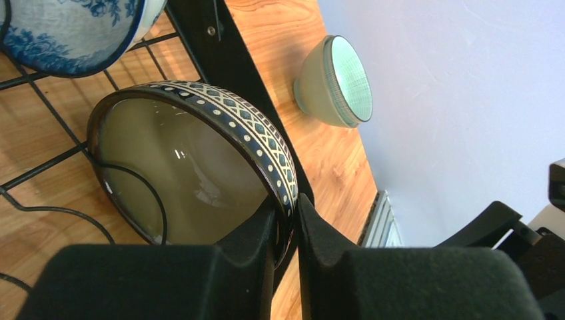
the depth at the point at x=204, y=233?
17.5 cm

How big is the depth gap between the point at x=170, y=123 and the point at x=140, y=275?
11.3 cm

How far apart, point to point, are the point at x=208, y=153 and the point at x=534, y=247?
24.1 cm

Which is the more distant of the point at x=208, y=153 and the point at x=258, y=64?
the point at x=258, y=64

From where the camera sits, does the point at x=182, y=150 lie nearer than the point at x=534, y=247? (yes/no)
yes

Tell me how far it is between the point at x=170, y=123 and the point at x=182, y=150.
1.8 cm

